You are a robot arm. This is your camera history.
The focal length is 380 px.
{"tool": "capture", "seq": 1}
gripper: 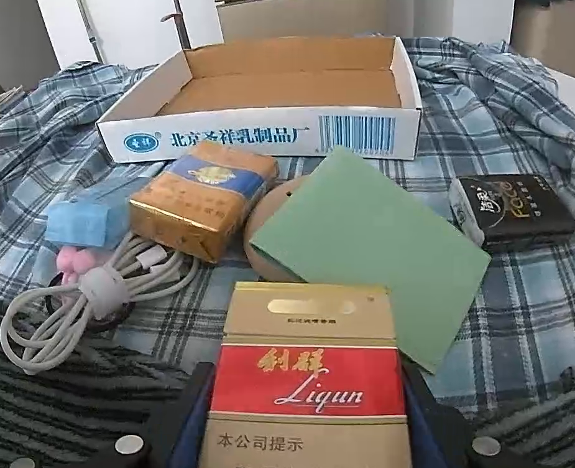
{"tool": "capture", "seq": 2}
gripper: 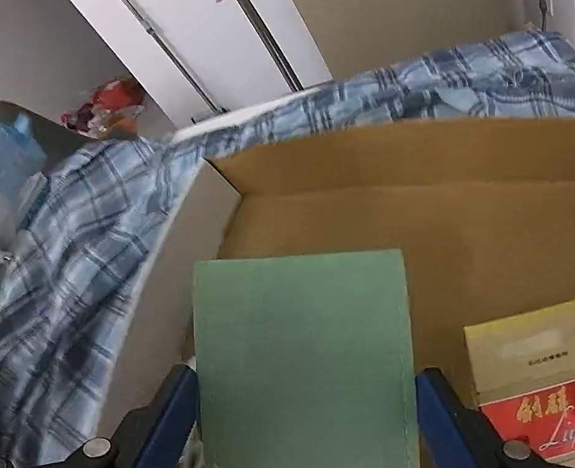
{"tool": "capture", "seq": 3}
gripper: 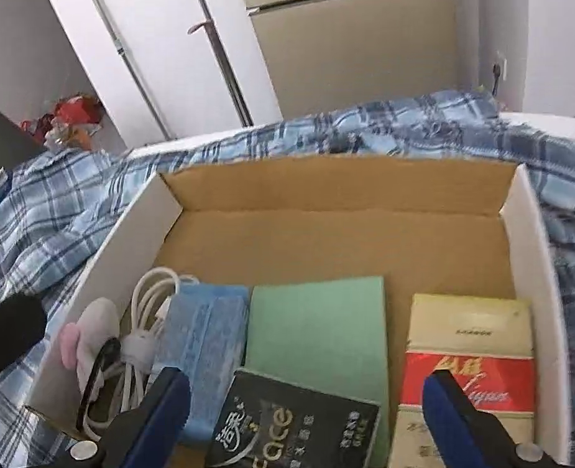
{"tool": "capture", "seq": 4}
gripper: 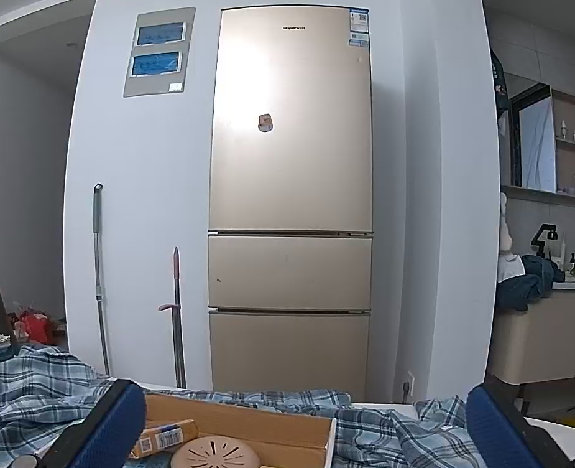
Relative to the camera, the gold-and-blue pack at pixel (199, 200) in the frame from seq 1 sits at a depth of nineteen centimetres.
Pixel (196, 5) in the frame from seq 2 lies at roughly one hundred thirty-two centimetres from the camera.
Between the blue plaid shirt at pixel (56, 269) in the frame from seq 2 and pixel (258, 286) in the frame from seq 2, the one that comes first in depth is pixel (258, 286) in the frame from seq 2.
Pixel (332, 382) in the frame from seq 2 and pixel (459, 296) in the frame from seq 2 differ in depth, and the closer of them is pixel (332, 382) in the frame from seq 2.
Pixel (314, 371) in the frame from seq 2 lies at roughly eleven centimetres from the camera.
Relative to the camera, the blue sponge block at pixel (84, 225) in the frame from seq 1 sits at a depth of seventeen centimetres.
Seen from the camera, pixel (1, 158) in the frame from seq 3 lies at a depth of seventy-nine centimetres.
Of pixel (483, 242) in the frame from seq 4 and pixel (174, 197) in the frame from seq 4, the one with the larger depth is pixel (174, 197) in the frame from seq 4.
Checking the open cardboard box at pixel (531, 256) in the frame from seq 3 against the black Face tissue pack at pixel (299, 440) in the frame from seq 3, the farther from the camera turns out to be the open cardboard box.
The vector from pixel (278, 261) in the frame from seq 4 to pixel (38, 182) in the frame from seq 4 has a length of two hundred ninety-five centimetres.
